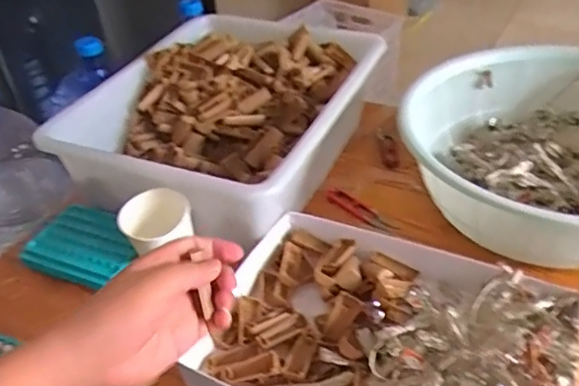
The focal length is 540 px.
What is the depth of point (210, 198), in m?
0.625
